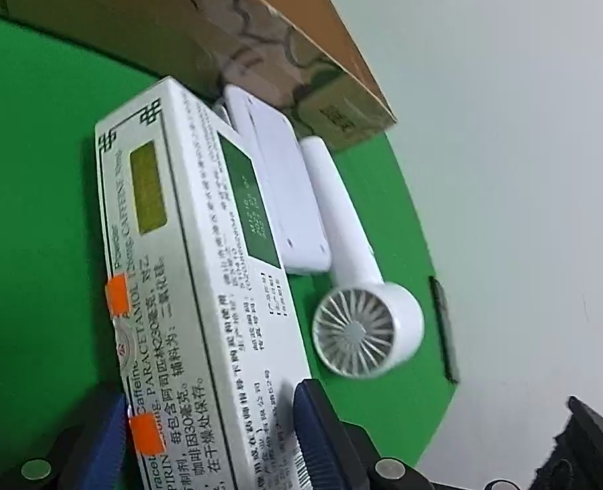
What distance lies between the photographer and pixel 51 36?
132 millimetres

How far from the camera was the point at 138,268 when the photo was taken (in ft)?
0.370

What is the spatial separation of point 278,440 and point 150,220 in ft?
0.245

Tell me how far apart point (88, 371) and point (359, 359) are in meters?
0.139

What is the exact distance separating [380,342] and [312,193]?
3.53 inches

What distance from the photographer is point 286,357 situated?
0.428 feet

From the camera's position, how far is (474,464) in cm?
71.9

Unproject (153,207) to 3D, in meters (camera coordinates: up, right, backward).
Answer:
(0.012, -0.043, -0.115)

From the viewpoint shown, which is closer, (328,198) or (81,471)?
(81,471)

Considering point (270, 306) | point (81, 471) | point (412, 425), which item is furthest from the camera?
point (412, 425)

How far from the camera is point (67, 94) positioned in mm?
131

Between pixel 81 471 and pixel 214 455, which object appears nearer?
pixel 81 471

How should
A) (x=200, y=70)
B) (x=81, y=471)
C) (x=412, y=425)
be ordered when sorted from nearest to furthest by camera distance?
(x=81, y=471), (x=200, y=70), (x=412, y=425)

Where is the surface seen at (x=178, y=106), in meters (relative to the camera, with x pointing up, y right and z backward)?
(0.046, -0.038, -0.124)

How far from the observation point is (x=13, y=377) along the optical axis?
0.085 m

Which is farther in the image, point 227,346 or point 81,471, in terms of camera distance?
point 227,346

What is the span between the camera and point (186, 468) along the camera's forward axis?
9.5cm

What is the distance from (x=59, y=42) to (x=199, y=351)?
14.0cm

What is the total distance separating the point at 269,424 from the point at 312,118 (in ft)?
0.694

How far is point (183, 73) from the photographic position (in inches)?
7.43

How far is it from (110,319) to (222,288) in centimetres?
4.3

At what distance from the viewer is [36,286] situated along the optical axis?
0.101 metres

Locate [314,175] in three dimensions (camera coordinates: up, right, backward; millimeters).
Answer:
(43, 9, -252)
